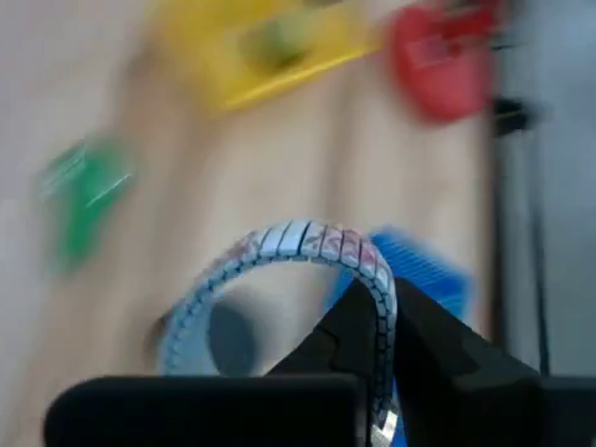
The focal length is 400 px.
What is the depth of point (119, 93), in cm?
30.1
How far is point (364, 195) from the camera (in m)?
0.404
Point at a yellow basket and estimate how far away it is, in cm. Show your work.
Position in the image: (203, 25)
Edge pixels: (170, 55), (361, 55)
Size in the image = 361 − 170 = 191 px
True size ≈ 16.4 cm
Distance = focal length × true size / size in the image = 400 × 16.4 / 191 = 34.3 cm
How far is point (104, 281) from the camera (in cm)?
26.8
